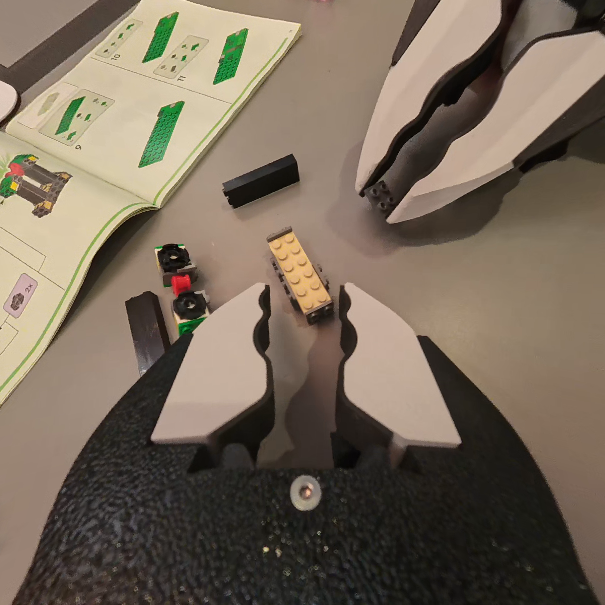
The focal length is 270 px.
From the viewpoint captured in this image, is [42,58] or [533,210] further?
[42,58]

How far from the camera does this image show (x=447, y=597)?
0.125ft

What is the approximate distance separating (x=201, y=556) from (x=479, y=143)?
0.16 m

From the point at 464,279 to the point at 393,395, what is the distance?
108mm

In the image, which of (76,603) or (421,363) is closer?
(76,603)

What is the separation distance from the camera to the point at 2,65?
0.873ft

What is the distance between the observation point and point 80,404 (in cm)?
14.9

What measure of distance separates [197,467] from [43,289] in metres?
0.18

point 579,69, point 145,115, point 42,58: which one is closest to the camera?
point 579,69

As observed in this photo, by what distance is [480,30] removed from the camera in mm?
109

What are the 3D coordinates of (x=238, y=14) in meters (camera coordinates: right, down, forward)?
(-0.058, -0.261, 0.248)

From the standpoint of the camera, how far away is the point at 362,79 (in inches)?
8.21

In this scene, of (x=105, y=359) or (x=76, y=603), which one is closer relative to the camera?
(x=76, y=603)

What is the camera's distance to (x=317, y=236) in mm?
169

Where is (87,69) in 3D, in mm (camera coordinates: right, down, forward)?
(-193, -210, 246)

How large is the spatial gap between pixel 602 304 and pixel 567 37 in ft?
0.39

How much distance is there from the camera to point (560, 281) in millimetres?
144

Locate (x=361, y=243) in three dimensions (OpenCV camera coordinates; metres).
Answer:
(0.036, -0.036, 0.164)

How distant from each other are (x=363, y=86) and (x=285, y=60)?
74mm

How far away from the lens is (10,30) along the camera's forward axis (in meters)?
0.29

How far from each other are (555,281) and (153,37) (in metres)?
0.38

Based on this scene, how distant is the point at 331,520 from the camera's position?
0.05m

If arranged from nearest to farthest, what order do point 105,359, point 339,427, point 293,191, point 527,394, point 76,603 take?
1. point 76,603
2. point 339,427
3. point 527,394
4. point 105,359
5. point 293,191
